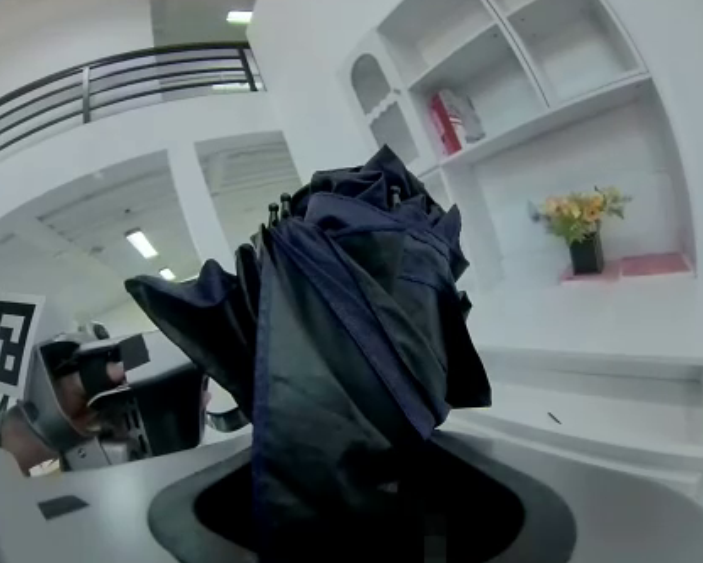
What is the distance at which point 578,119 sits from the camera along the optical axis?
1.931ft

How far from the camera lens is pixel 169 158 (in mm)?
1599

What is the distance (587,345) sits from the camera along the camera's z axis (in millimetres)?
375

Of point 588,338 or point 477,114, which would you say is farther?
point 477,114

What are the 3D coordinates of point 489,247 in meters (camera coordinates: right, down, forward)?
(0.565, -0.147, 0.969)

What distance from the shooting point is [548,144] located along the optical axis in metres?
0.713

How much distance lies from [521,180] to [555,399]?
2.636ft

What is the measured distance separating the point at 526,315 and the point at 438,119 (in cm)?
77.3

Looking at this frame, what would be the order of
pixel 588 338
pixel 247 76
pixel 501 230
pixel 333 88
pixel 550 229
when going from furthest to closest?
pixel 247 76
pixel 333 88
pixel 501 230
pixel 550 229
pixel 588 338

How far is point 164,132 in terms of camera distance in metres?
1.573

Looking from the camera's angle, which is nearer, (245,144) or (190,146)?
(190,146)

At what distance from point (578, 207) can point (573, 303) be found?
256 mm

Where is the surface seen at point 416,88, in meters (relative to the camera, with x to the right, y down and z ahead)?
(0.234, -0.738, 0.839)

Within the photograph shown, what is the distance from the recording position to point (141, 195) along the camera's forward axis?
2.167 m

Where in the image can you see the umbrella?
(345, 360)

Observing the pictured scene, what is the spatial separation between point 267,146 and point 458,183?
1954 millimetres

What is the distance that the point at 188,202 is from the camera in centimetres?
167.1

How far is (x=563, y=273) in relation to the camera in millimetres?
726
